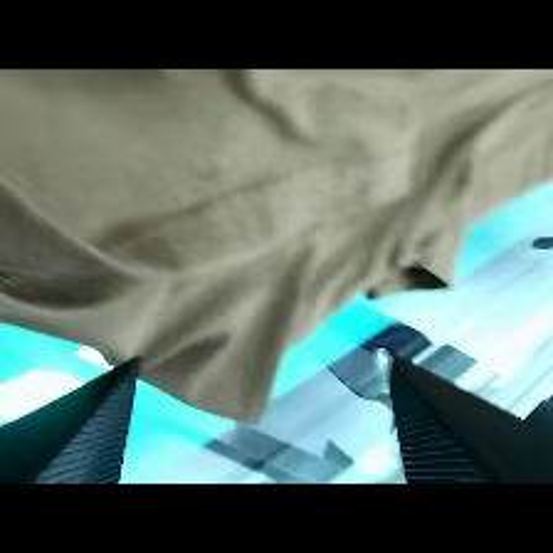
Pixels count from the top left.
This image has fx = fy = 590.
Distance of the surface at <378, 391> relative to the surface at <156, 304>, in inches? 8.0 inches
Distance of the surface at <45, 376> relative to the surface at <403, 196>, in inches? 8.1 inches
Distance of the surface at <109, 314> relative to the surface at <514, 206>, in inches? 12.1 inches
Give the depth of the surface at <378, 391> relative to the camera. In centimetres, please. 38.6 centimetres
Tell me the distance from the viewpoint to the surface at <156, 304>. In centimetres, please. 23.5 centimetres
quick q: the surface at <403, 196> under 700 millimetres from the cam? yes
